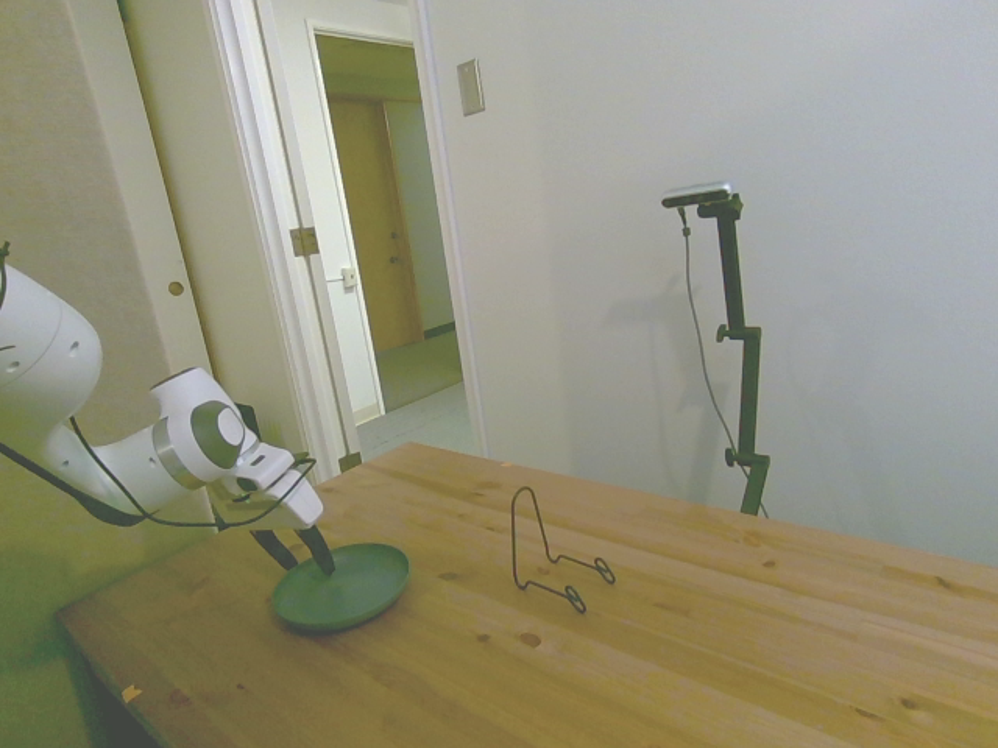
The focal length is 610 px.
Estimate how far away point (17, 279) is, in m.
0.498
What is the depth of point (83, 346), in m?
0.546
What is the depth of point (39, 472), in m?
0.630
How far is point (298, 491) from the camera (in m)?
0.820
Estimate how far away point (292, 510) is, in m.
0.812
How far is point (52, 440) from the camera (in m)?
0.602
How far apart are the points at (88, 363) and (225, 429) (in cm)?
21.2
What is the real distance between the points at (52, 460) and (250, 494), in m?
0.247
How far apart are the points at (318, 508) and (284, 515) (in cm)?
4.8
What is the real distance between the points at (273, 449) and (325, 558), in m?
0.179
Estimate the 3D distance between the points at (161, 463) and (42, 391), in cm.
20.0
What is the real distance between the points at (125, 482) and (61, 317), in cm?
24.9
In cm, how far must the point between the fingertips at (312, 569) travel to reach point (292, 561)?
4.3
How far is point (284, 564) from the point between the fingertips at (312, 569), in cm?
4.7
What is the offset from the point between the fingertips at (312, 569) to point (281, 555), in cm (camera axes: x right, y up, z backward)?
-5.0, 1.9, -0.7
